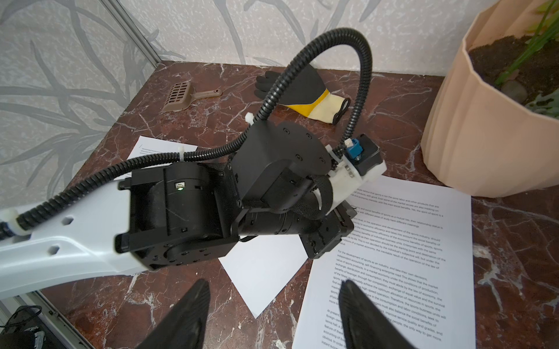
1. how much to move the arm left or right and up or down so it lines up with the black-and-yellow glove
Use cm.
right by 7.5cm, up by 3.9cm
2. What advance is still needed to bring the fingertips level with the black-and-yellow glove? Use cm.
41.7cm
